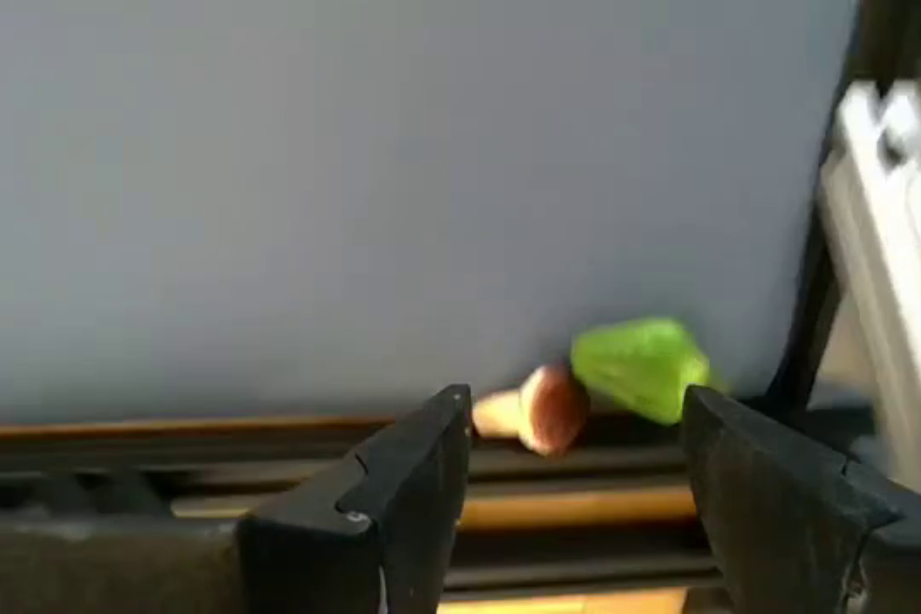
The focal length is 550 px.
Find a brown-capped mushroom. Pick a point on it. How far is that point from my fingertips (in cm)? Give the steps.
Where the fingertips would meet: at (561, 409), depth ≈ 11.0 cm
Brown-capped mushroom: at (536, 410), depth ≈ 16.6 cm
Forward = object depth - fingertip depth = 16.6 - 11.0 = 5.6 cm
Right of the fingertips ≈ -0.2 cm
Down from the fingertips ≈ 1.0 cm
Total distance = sqrt(forward^2 + right^2 + down^2) = sqrt(5.6^2 + (-0.2)^2 + 1.0^2) = 5.7 cm
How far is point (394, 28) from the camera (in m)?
0.13
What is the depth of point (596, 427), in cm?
17.7
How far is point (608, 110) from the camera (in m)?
0.14
